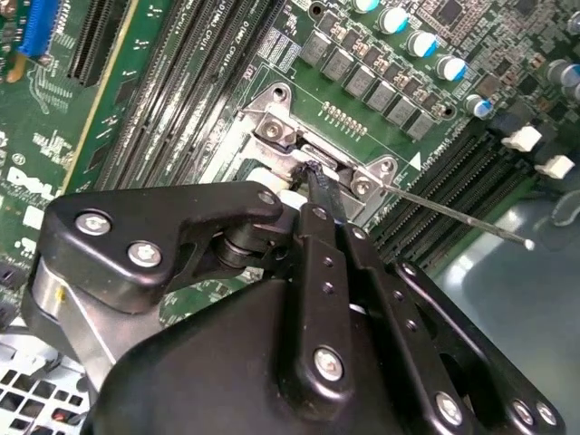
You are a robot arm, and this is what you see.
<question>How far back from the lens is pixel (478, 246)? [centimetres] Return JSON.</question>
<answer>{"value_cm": 17.9}</answer>
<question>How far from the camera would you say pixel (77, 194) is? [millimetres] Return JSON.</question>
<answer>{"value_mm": 78}</answer>
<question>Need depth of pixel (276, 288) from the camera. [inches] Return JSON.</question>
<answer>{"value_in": 3.5}</answer>
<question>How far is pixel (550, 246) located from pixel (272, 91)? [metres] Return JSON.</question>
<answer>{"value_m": 0.132}</answer>
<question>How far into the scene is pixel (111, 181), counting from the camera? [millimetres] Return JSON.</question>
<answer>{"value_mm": 161}</answer>
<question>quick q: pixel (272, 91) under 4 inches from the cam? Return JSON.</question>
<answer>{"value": false}</answer>
